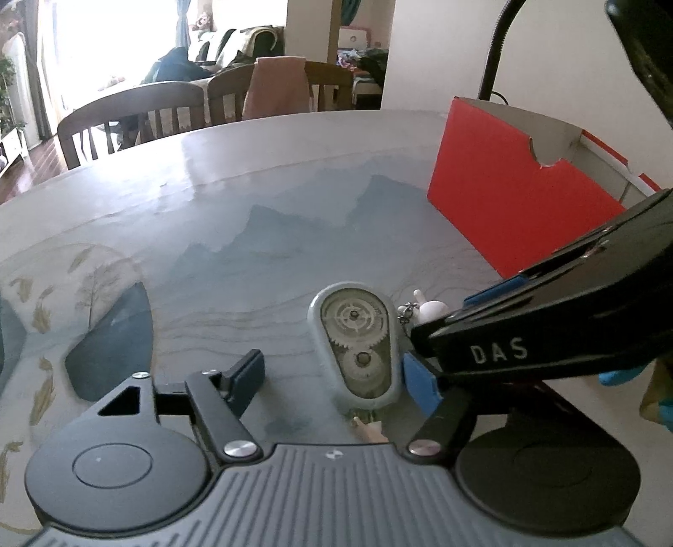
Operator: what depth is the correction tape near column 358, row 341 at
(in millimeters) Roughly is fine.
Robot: 156 mm
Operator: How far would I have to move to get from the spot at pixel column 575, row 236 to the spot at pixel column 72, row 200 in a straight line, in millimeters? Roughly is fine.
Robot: 468 mm
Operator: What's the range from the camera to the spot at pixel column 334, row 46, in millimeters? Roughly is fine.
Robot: 1591 mm
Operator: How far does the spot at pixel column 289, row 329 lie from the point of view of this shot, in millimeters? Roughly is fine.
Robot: 179 mm
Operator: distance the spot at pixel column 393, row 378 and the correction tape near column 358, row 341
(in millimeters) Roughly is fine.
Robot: 25 mm
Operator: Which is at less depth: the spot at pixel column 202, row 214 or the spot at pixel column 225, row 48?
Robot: The spot at pixel column 202, row 214
